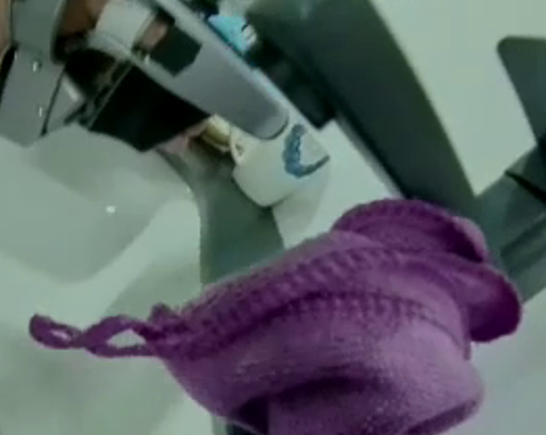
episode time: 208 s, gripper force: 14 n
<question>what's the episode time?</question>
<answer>the episode time is 208 s.</answer>
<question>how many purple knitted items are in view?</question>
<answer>just one</answer>
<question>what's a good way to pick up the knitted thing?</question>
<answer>pinch a fold of the fabric gently</answer>
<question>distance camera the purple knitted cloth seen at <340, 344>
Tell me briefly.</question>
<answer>Close to 6.0 cm.</answer>
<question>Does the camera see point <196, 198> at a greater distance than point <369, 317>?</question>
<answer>yes</answer>
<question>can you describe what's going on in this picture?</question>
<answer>a purple knitted item with a small loop at one end fills the lower part of the view. behind it are dark grey and metallic mechanical parts, along with a white object that has a blue mark on it. the background is mostly pale and smooth.</answer>
